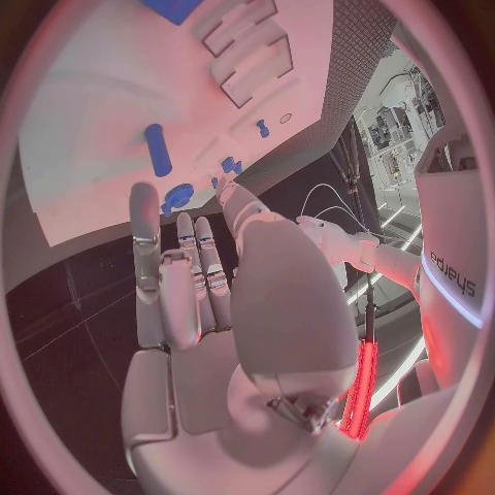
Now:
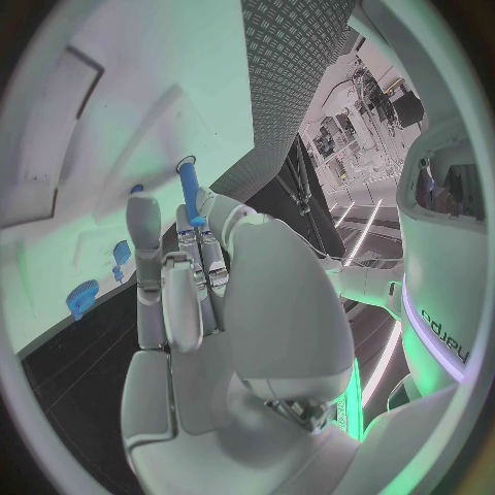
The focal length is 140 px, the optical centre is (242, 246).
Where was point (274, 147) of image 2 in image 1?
[333, 123]
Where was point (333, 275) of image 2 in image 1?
[368, 249]
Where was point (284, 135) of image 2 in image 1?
[341, 114]
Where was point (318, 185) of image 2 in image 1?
[368, 173]
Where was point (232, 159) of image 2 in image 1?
[305, 123]
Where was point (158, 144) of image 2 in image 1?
[279, 99]
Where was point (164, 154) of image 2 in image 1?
[279, 105]
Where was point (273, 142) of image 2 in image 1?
[333, 118]
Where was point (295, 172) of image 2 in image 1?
[347, 152]
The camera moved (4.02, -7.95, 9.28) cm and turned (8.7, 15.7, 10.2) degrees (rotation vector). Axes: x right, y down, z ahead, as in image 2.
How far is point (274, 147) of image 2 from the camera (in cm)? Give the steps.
In image 1: (333, 123)
Lens distortion: too large to triangulate
Depth ≈ 26.7 cm
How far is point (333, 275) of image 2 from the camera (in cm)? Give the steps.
In image 1: (368, 249)
Lens distortion: too large to triangulate
Depth ≈ 40.0 cm
